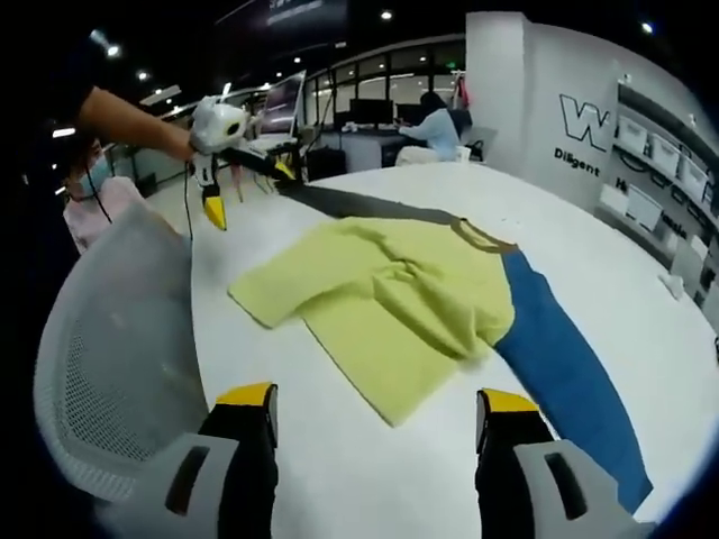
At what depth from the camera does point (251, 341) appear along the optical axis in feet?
0.73

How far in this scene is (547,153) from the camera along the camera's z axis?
169.9 centimetres

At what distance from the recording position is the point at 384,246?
0.34m

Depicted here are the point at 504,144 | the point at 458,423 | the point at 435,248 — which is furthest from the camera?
the point at 504,144

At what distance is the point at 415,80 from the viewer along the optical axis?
9.410ft

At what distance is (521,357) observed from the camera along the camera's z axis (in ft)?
0.66

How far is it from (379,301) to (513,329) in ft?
0.52

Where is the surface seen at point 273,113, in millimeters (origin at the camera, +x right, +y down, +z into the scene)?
(-362, -611, 655)

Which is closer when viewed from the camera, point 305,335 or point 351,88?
point 305,335

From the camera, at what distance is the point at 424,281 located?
0.897 feet

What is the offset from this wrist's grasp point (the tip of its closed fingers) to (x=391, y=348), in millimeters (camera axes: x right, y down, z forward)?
(7, 9, 93)

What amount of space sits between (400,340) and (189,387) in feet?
0.74

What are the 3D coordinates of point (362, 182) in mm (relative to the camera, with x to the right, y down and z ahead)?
(-29, -278, 631)

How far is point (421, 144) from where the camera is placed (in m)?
1.98

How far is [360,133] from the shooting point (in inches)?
86.57

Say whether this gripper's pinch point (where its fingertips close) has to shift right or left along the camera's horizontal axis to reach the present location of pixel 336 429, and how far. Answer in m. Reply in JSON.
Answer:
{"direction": "left", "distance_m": 0.040}

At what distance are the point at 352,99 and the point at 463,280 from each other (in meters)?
2.97

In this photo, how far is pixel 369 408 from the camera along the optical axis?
0.575ft

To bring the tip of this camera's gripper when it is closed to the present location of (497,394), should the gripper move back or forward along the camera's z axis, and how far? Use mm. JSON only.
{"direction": "back", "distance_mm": 36}

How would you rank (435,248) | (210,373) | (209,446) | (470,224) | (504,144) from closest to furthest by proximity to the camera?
(209,446), (210,373), (435,248), (470,224), (504,144)

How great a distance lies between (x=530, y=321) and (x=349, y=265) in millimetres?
244

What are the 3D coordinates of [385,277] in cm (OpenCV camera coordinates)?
(1.6, -0.4, 29.3)

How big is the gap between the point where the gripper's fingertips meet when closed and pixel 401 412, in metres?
0.07

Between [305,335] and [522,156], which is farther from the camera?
[522,156]

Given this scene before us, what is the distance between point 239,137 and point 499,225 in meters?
0.51

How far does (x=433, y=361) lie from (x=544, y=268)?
10.94 inches

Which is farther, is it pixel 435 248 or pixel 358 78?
pixel 358 78
